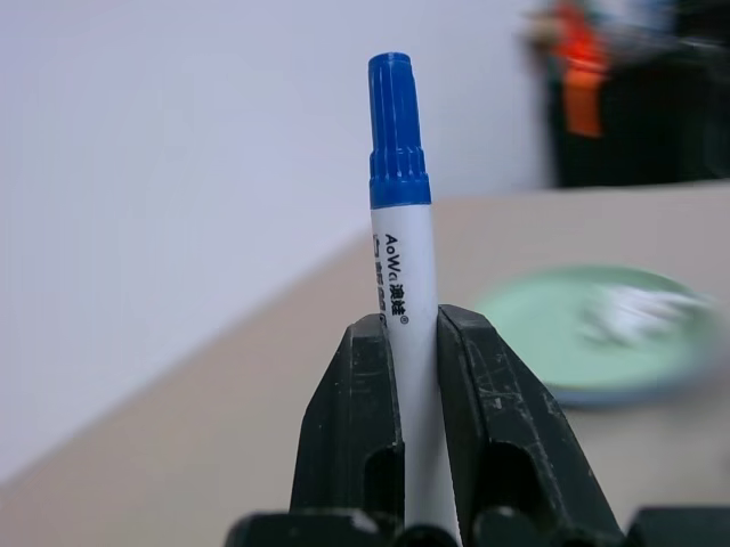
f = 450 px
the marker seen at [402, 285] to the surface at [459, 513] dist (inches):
1.7
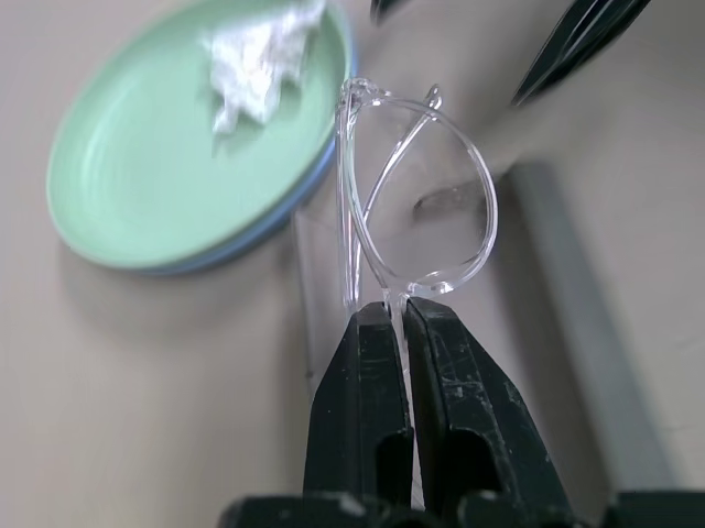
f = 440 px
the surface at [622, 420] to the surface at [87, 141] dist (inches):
12.9
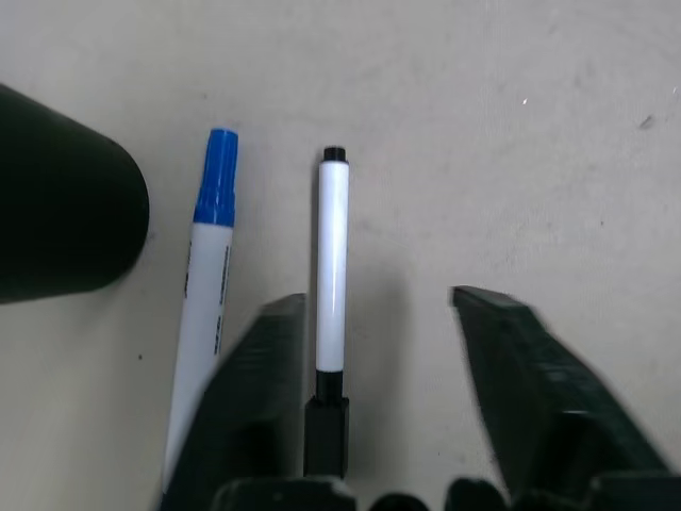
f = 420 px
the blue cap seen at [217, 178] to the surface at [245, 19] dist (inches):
2.3
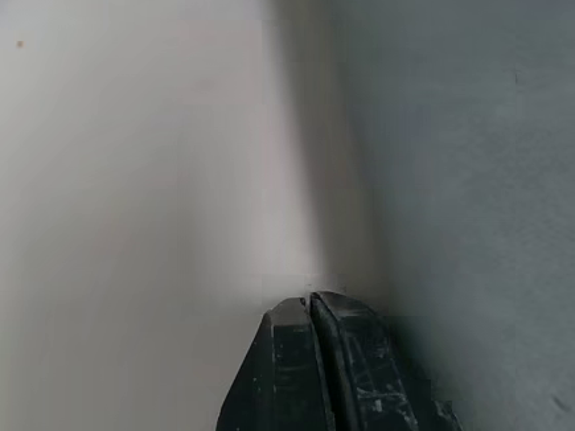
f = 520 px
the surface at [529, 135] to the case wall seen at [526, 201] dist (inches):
0.5
